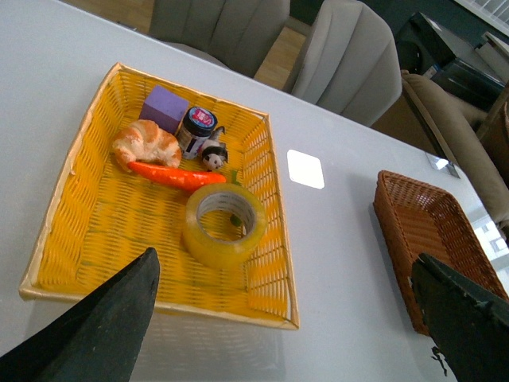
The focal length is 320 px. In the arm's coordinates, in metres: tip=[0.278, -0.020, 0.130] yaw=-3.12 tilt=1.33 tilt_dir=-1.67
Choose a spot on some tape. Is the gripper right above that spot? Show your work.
Tape: pixel (224, 227)
Going straight down, the gripper lands: below the picture
Gap right in the picture ≈ 0.082 m
Gap up in the picture ≈ 0.241 m
Picture right, in the arm's axes = (cos(yaw), sin(yaw)) = (cos(-3.12), sin(-3.12)) = (-1.000, -0.022)
Picture up, in the arm's axes = (-sin(yaw), cos(yaw)) = (0.022, -1.000)
Move = gap right * picture right + gap up * picture up = 0.082 * (-1.000, -0.022) + 0.241 * (0.022, -1.000) = (-0.077, -0.243) m
Goal = tip + move = (0.278, -0.020) + (-0.077, -0.243) = (0.201, -0.263) m
Length of the move = sqrt((-0.077)^2 + (-0.243)^2) = 0.255 m
Lined up (within 0.02 m)? 0.255 >= 0.02, so no
